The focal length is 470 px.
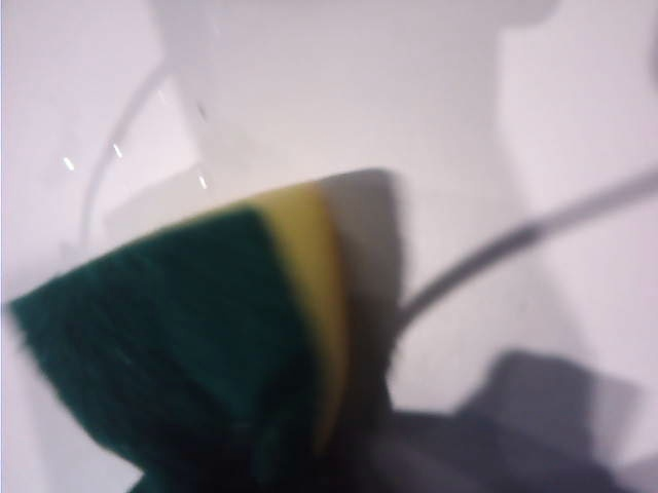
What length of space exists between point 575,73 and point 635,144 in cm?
1.4

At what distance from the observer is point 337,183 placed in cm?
8.9

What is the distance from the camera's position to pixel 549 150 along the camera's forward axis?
7.2 cm

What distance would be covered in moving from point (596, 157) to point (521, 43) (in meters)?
0.02

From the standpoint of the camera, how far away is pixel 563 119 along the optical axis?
0.07 metres

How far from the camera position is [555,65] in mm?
71

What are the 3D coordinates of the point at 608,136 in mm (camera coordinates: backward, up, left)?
(-68, 16, -40)

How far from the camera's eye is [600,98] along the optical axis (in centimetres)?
6.8

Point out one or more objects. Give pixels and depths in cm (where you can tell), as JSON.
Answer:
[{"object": "table", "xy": [576, 123], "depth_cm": 7.0}, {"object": "sponge", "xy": [207, 329]}]

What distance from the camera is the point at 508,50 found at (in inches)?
2.89

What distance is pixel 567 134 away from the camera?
71 mm

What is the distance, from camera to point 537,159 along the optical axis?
0.07 metres

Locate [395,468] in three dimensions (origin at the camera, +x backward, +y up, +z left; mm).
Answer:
(-83, -39, -11)
